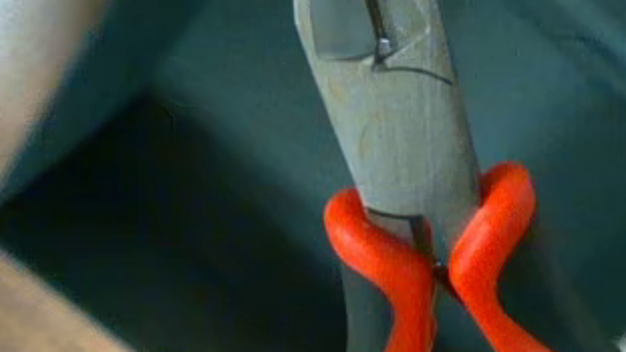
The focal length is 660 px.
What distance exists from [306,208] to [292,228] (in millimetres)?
12

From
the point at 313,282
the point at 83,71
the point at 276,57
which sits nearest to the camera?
the point at 83,71

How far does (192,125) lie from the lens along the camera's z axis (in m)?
0.298

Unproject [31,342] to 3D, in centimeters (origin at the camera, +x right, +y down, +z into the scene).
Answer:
(-14.7, 8.8, 35.0)

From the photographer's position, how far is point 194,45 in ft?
0.948

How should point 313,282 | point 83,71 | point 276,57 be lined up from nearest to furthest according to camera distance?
point 83,71
point 276,57
point 313,282

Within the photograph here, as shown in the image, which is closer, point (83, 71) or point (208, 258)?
point (83, 71)

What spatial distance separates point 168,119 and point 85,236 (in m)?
0.062

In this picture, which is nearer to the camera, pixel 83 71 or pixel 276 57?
pixel 83 71

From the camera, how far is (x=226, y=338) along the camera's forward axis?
0.923ft

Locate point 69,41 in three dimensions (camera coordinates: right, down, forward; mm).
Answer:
(-106, -59, 303)

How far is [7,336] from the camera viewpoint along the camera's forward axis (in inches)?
13.89

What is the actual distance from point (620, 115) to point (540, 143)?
3.3cm

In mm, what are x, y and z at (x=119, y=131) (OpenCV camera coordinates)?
(-86, -19, 307)

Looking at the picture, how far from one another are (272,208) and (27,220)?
0.326 ft

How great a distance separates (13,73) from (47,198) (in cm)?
7.0

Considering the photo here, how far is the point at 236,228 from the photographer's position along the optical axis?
305mm

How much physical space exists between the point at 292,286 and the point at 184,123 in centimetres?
8.9

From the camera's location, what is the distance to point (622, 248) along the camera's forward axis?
253 mm

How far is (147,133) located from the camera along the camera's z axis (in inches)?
11.96

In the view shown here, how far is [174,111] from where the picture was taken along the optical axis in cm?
29.8

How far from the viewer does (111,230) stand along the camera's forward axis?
0.961 feet
